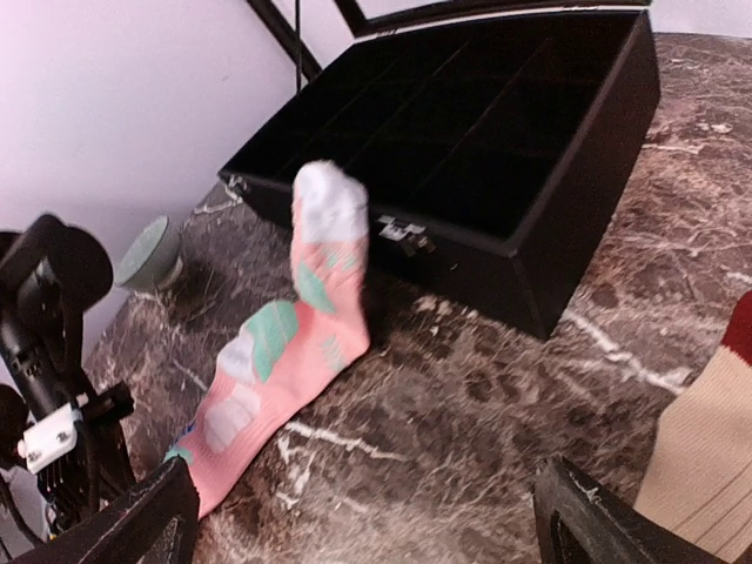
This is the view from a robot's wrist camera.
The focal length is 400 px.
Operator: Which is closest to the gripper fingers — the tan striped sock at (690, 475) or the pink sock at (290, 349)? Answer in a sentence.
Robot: Between the tan striped sock at (690, 475) and the pink sock at (290, 349), the closer to the fingers is the tan striped sock.
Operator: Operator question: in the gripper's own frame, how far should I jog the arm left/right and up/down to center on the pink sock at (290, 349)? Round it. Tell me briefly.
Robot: You'd move 5 cm to the left and 7 cm down.
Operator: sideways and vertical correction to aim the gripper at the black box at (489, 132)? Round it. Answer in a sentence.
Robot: The alignment correction needed for the black box in the gripper frame is 8 cm to the right and 7 cm up.
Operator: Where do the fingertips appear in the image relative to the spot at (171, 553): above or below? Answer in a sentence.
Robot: The fingertips appear above the spot at (171, 553) in the image.
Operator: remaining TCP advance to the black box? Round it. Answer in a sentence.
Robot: Looking down the gripper's axis, the fingertips are behind the black box by 19 cm.
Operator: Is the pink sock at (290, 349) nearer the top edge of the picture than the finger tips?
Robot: Yes.
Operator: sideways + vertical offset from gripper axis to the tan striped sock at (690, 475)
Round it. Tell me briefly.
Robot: Shift 14 cm to the right and 4 cm down.
